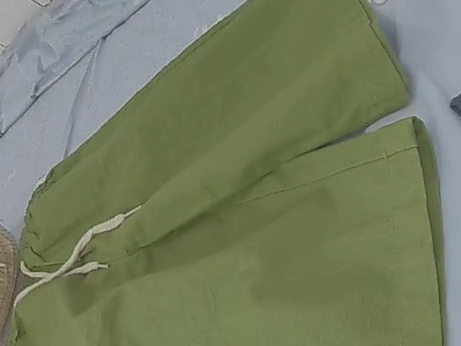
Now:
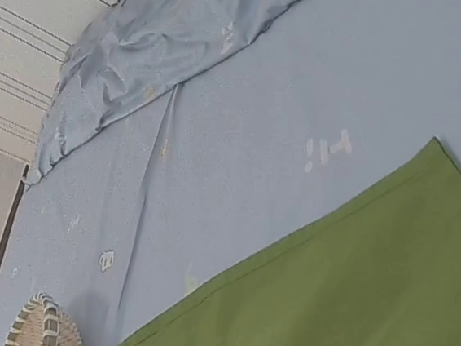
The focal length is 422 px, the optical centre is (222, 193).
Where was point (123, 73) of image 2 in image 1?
[55, 42]
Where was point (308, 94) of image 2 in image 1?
[194, 7]
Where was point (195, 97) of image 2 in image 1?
[114, 43]
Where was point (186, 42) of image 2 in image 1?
[107, 4]
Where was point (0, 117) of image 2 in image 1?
out of view
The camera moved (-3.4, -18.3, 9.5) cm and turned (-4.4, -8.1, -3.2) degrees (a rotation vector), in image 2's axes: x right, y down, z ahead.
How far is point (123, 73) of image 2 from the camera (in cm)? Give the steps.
Match in image 1: (55, 42)
Lens distortion: too large to triangulate
Estimated depth ≈ 77.7 cm
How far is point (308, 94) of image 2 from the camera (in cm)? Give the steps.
Match in image 1: (194, 7)
Lens distortion: too large to triangulate
Estimated depth ≈ 40.8 cm
